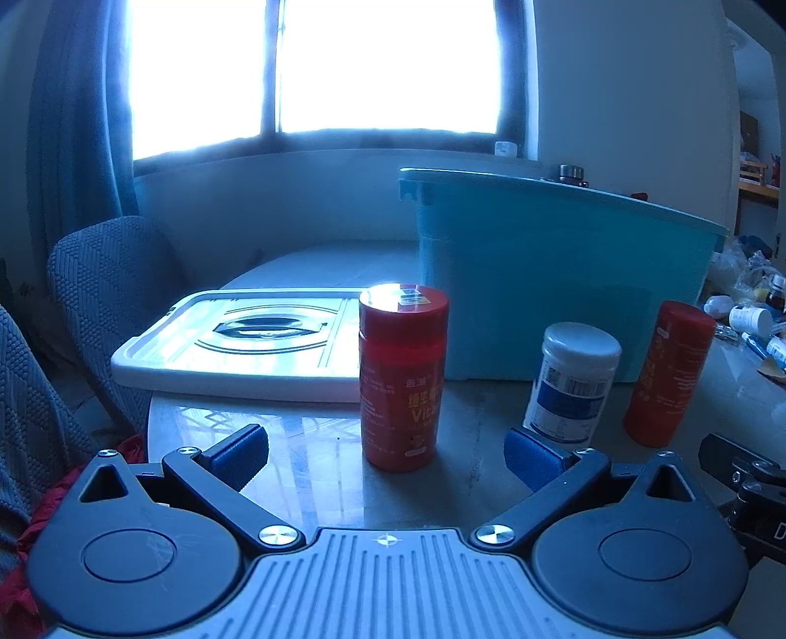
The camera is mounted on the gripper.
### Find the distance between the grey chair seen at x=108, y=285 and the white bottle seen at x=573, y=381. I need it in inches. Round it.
about 33 inches

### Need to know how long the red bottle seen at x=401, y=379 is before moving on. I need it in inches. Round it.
about 4 inches

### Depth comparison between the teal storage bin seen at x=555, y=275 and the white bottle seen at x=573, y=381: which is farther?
the teal storage bin

